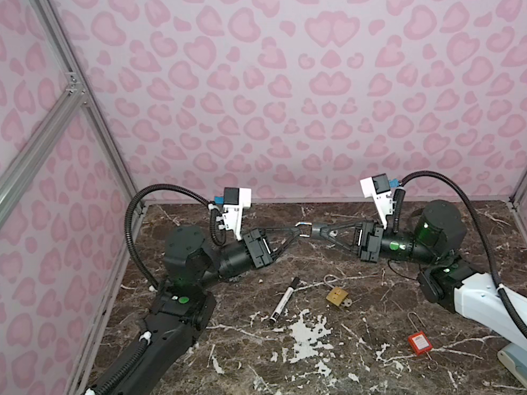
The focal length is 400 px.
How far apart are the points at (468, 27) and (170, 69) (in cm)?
69.1
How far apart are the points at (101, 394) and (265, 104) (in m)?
0.779
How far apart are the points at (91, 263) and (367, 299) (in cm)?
71.7
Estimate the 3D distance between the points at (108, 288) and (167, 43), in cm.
65.3
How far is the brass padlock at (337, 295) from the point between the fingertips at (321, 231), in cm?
34.5
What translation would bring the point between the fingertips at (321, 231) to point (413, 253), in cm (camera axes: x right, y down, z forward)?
15.4, 3.8, -3.4
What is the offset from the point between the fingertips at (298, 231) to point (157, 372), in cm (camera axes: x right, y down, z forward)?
-18.0, 18.6, -18.0
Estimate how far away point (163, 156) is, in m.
1.148
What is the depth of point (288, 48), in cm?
91.9
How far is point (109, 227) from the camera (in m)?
1.127
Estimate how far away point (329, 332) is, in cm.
95.2
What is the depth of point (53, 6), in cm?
83.4
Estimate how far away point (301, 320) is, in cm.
97.0
